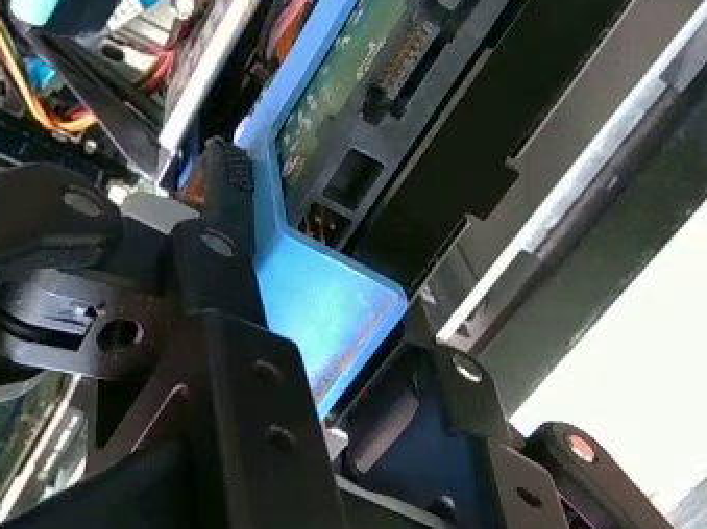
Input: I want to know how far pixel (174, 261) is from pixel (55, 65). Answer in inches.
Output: ~6.5in
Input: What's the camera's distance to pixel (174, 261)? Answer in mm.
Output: ~112mm
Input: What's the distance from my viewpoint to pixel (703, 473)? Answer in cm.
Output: ~48.4cm
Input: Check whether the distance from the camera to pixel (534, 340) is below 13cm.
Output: no
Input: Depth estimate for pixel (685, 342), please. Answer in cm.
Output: ~43.5cm
